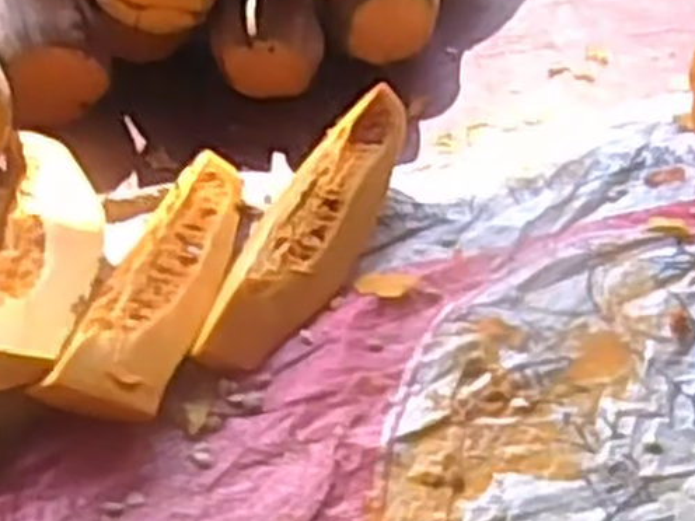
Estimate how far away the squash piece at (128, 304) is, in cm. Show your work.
Opposite edges: (232, 166), (67, 412)
Actual span: about 18.5 cm
Span in the image = sqrt((232 - 67)^2 + (412 - 166)^2) = 296 px
Focal length: about 1100 px
Depth = focal length * actual span / span in the image = 1100 * 18.5 / 296 = 68.8 cm
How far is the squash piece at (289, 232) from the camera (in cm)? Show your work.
Opposite edges: (397, 95), (220, 372)
Actual span: about 21.6 cm
Span in the image = sqrt((397 - 220)^2 + (372 - 95)^2) = 329 px
Depth = focal length * actual span / span in the image = 1100 * 21.6 / 329 = 72.2 cm
